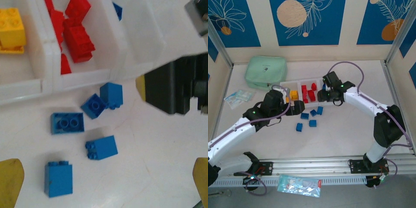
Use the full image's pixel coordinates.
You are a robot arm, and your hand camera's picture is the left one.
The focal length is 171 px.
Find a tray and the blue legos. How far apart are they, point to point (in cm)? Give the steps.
Tray: at (10, 92), depth ~ 21.5 cm
Blue legos: at (101, 147), depth ~ 26.9 cm
Offset in the image plane ~ 14.3 cm
Depth offset = 26.9 - 21.5 = 5.4 cm
Straight-line distance = sqrt(offset in the image plane**2 + depth offset**2) = sqrt(14.3**2 + 5.4**2) = 15.3 cm
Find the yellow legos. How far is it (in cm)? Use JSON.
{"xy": [8, 28], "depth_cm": 21.0}
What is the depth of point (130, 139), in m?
0.341
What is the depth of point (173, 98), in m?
0.184
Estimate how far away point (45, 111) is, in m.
0.270
